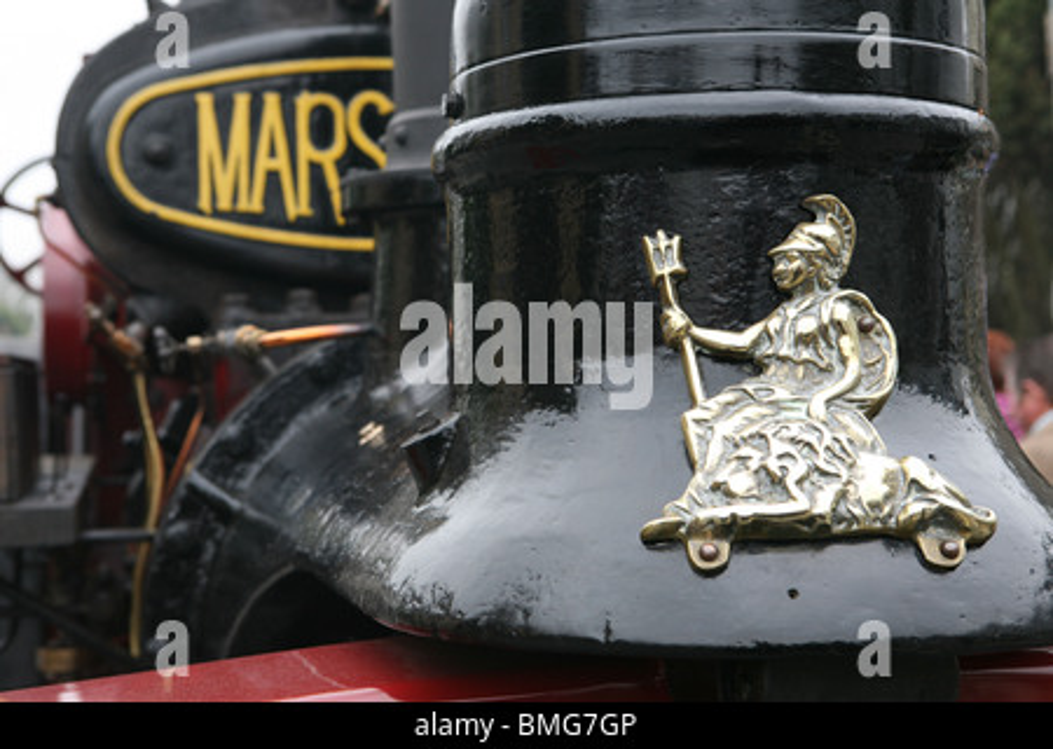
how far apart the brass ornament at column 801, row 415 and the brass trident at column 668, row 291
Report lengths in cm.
~12.2 cm
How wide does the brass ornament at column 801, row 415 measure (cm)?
~21.3 cm
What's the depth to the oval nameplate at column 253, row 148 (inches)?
~97.9 in
